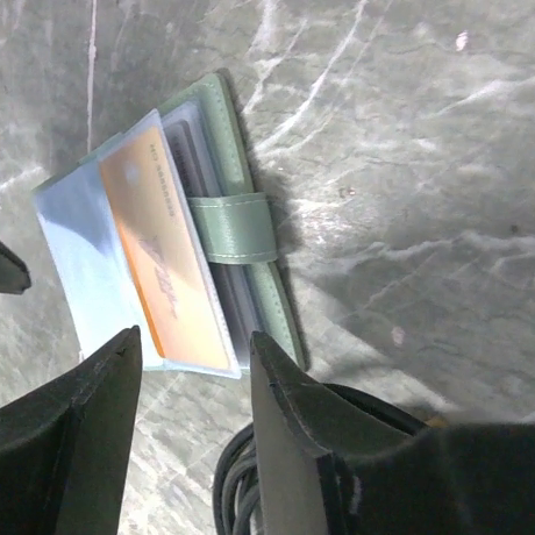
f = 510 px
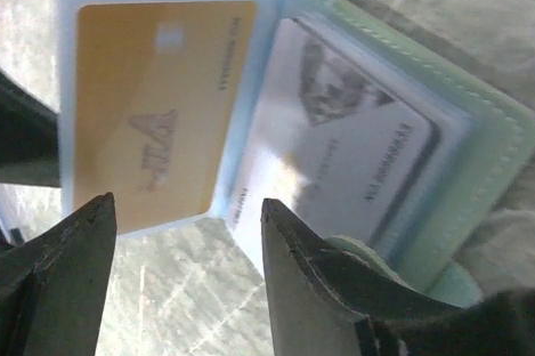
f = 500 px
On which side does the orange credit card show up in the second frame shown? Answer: left
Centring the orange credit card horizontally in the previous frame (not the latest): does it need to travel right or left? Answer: right
